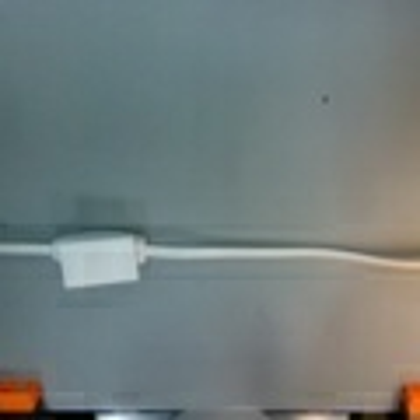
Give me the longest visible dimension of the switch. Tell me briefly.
0.050 m end to end.
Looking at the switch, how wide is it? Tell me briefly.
0.034 m or so.
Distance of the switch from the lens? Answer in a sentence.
It's roughly 0.319 m from the lens.
